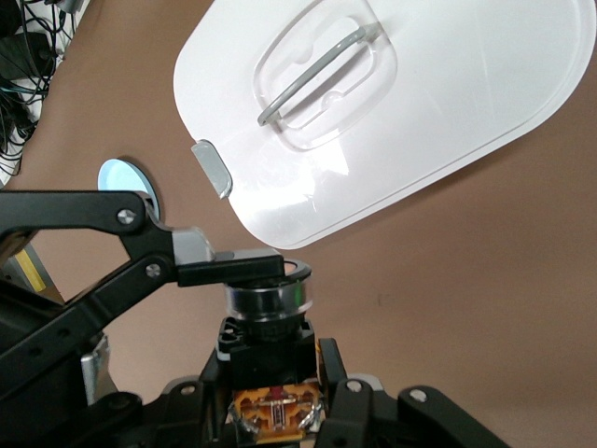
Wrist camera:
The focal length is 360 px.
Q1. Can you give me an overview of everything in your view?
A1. I'm looking down at a plain brown surface with a large white plastic lid or bin on it, which has a grey handle and a grey clip. Black gripper linkages with metal screws and an orange part fill the lower part of the view, and a round light-blue object is partly hidden behind them. A tangle of dark cables is in the upper left corner.

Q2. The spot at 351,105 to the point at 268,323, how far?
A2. 21.1 cm

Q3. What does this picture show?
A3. It shows a black mechanical gripper over a brown surface, with a white plastic lid or container that has a grey handle, a light-blue round object and some cables nearby.

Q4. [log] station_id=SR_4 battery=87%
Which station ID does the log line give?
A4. The station ID is SR_4.

